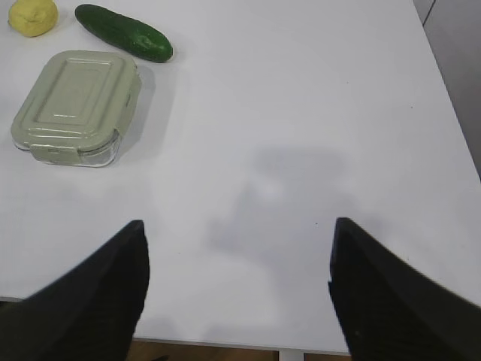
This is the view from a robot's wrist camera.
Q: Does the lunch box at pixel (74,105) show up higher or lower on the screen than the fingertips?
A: Higher.
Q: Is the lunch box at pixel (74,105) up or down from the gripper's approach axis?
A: Down.
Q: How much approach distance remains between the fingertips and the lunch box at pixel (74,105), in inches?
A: About 11 inches.
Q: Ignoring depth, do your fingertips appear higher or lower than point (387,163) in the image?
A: Lower.
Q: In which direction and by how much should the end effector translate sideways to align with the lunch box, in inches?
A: 6 inches left.
